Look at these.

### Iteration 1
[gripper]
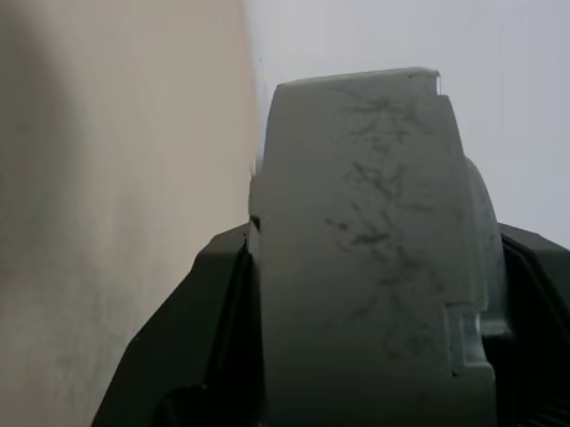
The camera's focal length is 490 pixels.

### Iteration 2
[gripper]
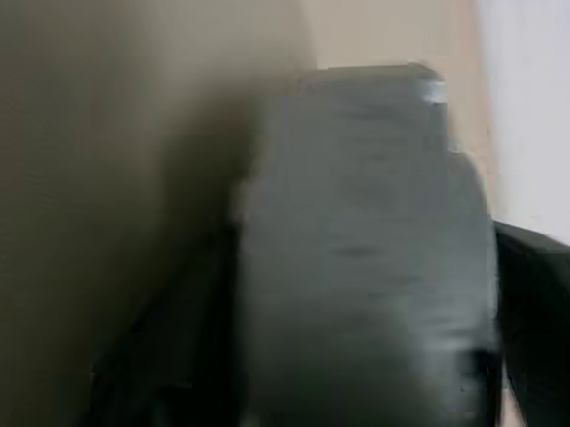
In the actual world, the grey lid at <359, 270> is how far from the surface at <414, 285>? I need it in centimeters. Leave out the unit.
0.8


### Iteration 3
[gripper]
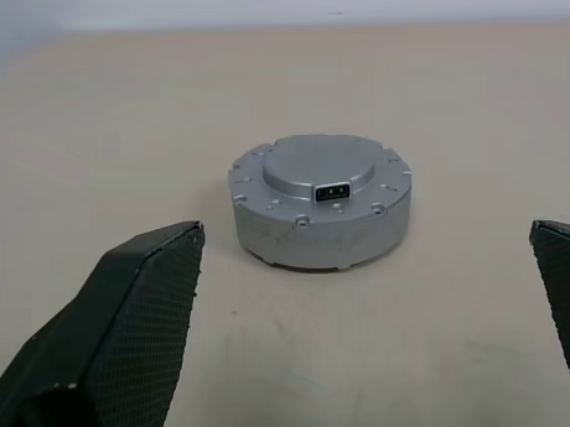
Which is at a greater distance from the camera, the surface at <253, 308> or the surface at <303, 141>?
surface at <303, 141>

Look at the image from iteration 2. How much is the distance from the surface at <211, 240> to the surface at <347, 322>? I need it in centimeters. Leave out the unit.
2.8

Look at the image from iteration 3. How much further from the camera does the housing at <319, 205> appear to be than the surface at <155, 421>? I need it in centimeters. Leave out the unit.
13.0

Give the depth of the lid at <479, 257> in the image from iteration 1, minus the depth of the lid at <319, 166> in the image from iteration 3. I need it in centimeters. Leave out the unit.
-15.6

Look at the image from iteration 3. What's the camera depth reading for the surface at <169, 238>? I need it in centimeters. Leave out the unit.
8.7

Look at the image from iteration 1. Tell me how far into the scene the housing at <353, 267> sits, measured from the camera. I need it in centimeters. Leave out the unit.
6.5

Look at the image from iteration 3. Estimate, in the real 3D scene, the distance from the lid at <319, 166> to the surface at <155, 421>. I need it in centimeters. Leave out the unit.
15.5

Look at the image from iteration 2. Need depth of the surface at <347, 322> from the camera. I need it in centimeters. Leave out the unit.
6.7

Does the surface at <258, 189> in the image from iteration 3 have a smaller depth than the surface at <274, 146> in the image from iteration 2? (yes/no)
no

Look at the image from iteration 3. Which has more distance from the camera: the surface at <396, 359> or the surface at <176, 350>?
surface at <396, 359>

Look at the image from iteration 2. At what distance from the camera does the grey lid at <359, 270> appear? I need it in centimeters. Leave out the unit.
6.8

